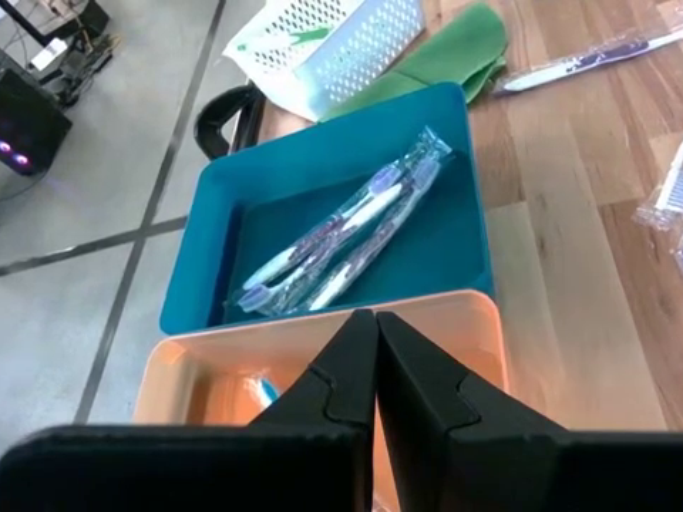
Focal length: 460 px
Which sits closer to the camera, the spot at pixel <397, 263> or the spot at pixel <108, 202>, in this frame?
=> The spot at pixel <397, 263>.
Which sits closer to the camera, the spot at pixel <145, 306> or the spot at pixel <138, 127>, in this frame?
=> The spot at pixel <145, 306>.
Which sits closer to the camera, the spot at pixel <143, 309> or the spot at pixel <670, 56>, in this frame?
=> The spot at pixel <670, 56>.
How far back from the lens is the spot at pixel <633, 388>?
=> 0.26 m.
Measure the straight-line distance from the spot at pixel <108, 202> to the spot at pixel <633, 388>.
=> 2.79 m.
